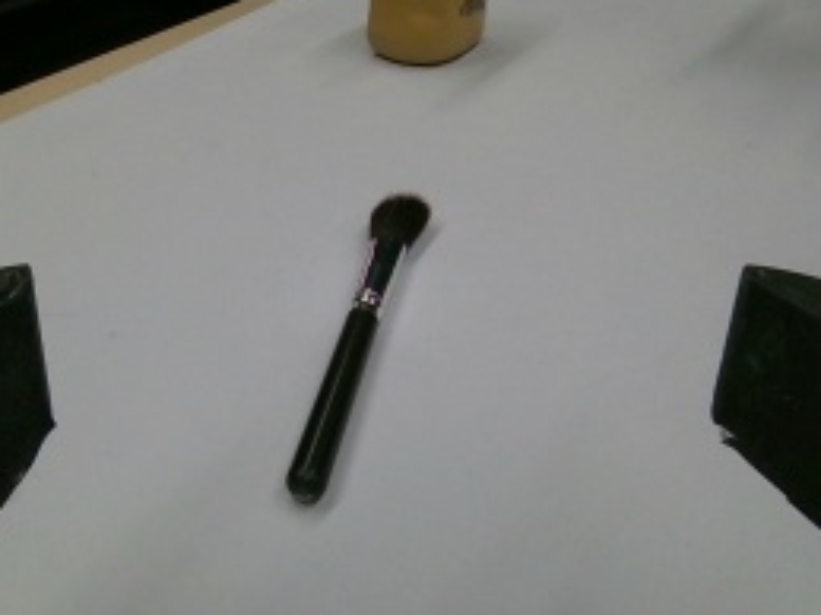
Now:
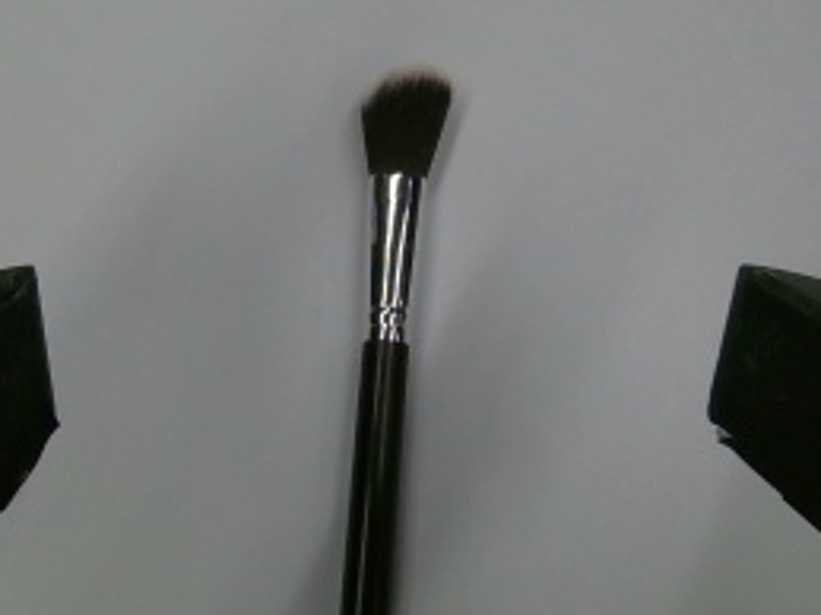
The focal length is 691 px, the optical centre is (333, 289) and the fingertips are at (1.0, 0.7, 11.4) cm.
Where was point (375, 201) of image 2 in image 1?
[373, 249]
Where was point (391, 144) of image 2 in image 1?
[386, 221]
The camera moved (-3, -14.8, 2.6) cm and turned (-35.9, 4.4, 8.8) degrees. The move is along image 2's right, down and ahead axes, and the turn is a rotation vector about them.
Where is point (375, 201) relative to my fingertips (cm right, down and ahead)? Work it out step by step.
Same point in image 1: (373, 249)
Lens distortion: small
With the camera's turn undone = (373, 249) rotated by (35.9, -4.4, -8.8) degrees = (273, -276)
Parallax in y = -276 - 201 = -477 px
Pixels from centre = -276 - 289 = -565 px
Depth = (focal length * move down - pixels from centre * move ahead) / parallax = (691 * (-14.8) - (-565) * 2.6) / (-477) = (-10226.8 - (-1469)) / (-477) = -8757.8 / (-477) = 18.4 cm
Right of the camera = (x - centre x) * depth / focal length = (375 - 333) * 18.4 / 691 = 1.1 cm
Down from the camera = (y - centre y) * depth / focal length = (201 - 289) * 18.4 / 691 = -2.3 cm
Offset = (right, down, depth) - fingertips = (1.1, -2.3, 18.4) - (1.0, 0.7, 11.4) = (0.1, -3.0, 7.0) cm
Is that point where the fingertips would close? no
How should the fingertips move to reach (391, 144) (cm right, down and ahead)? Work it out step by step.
Same point in image 1: (386, 221)
Lens distortion: small
With the camera's turn undone = (386, 221) rotated by (35.9, -4.4, -8.8) degrees = (283, -326)
Parallax in y = -326 - 144 = -470 px
Pixels from centre = -326 - 289 = -615 px
Depth = (focal length * move down - pixels from centre * move ahead) / parallax = (691 * (-14.8) - (-615) * 2.6) / (-470) = (-10226.8 - (-1599)) / (-470) = -8627.8 / (-470) = 18.4 cm
Right of the camera = (x - centre x) * depth / focal length = (391 - 333) * 18.4 / 691 = 1.5 cm
Down from the camera = (y - centre y) * depth / focal length = (144 - 289) * 18.4 / 691 = -3.9 cm
Offset = (right, down, depth) - fingertips = (1.5, -3.9, 18.4) - (1.0, 0.7, 11.4) = (0.5, -4.6, 7.0) cm
Is that point where the fingertips would close? no
